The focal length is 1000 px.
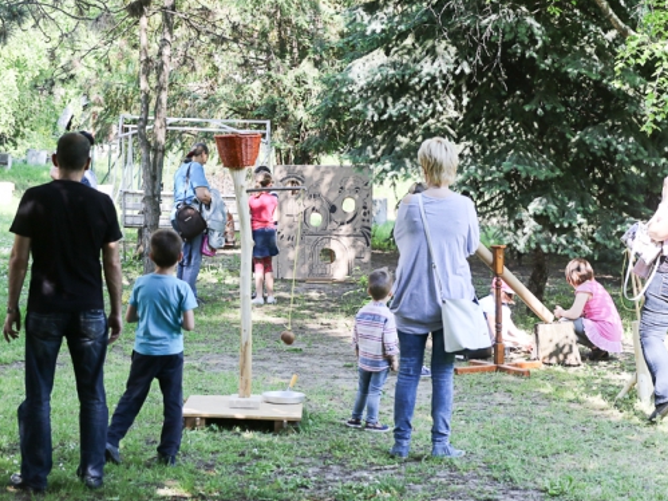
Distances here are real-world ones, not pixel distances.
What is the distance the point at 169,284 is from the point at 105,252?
0.50 metres

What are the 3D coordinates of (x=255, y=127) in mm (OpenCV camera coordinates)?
(-1809, -2806, 22861)

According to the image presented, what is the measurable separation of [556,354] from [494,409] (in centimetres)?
228

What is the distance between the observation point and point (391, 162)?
41.5 ft

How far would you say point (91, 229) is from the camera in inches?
196

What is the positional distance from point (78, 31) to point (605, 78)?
6.68 m

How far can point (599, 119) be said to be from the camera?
41.8ft

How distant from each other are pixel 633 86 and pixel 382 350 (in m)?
6.91

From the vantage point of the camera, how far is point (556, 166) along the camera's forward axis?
1241cm

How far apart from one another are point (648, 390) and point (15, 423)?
182 inches

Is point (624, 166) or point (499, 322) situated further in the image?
point (624, 166)

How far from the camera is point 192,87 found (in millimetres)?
24582

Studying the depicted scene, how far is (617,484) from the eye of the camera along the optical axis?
18.3 feet

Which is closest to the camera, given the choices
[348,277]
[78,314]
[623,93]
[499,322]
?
[78,314]

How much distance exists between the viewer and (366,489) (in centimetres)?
535

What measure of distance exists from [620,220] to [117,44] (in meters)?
10.7

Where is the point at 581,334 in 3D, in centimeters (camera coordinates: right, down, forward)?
(242, 82, 991)

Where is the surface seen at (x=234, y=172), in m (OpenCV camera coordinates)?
(-0.64, -0.50, 6.42)

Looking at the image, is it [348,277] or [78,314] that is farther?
[348,277]

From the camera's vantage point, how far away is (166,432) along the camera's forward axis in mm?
5670

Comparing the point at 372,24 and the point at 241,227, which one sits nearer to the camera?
the point at 241,227

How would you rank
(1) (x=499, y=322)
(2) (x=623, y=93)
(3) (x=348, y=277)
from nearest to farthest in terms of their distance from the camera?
(1) (x=499, y=322)
(2) (x=623, y=93)
(3) (x=348, y=277)

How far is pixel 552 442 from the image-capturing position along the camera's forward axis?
6517 mm
